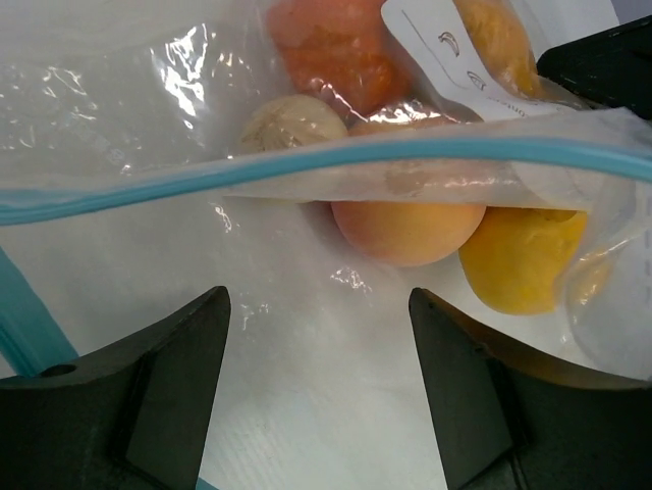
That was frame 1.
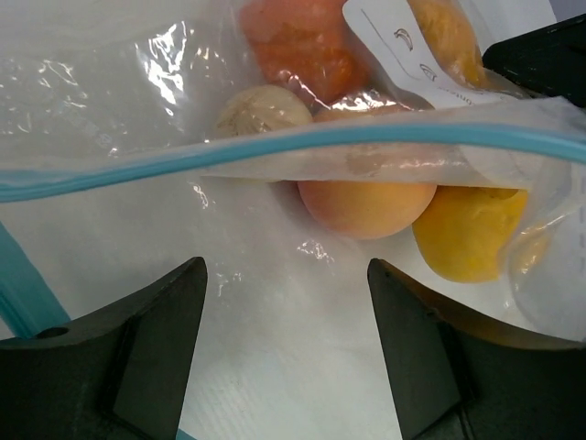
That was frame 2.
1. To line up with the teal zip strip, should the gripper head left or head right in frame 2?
left
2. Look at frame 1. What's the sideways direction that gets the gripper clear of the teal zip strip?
right
